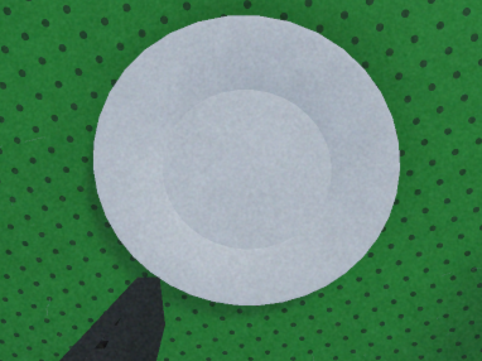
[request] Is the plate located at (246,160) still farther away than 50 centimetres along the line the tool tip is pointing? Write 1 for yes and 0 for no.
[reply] 0
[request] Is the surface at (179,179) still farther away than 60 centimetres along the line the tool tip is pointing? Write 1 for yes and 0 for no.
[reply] 0
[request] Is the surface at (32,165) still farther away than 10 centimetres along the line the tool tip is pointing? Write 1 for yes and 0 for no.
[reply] 1
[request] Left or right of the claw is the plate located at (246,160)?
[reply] left
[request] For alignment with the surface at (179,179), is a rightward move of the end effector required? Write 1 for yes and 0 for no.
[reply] 0
